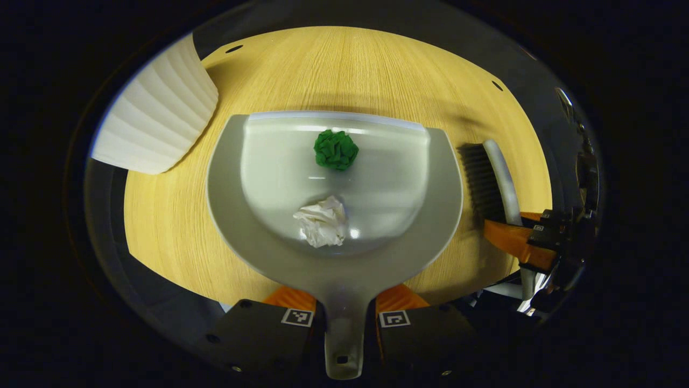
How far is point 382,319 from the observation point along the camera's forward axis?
60mm

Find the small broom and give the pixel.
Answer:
(492, 180)

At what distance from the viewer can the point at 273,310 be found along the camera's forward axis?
6.4 cm

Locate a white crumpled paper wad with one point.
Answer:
(323, 222)

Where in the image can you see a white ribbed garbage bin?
(156,118)

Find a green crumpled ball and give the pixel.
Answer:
(336, 150)

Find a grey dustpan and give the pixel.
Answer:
(280,242)

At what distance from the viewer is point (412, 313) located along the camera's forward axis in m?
0.06
